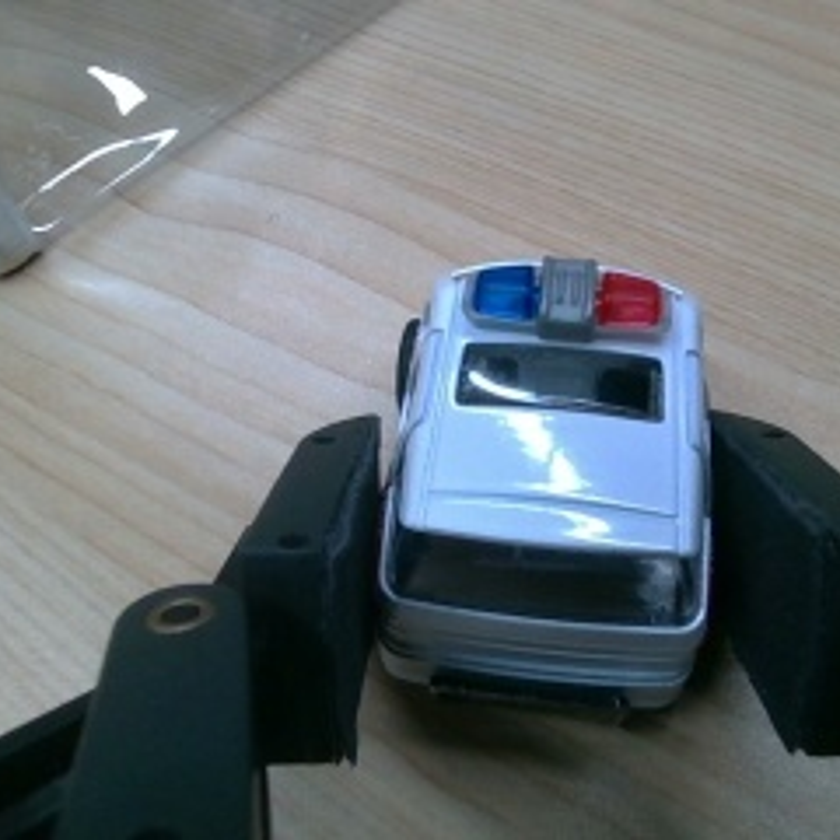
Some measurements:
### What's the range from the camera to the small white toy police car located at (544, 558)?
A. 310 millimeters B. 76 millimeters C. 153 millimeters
B.

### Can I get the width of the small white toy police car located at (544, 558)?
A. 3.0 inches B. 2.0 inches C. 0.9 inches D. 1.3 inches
D.

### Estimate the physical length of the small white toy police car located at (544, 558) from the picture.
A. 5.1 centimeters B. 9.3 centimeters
A.

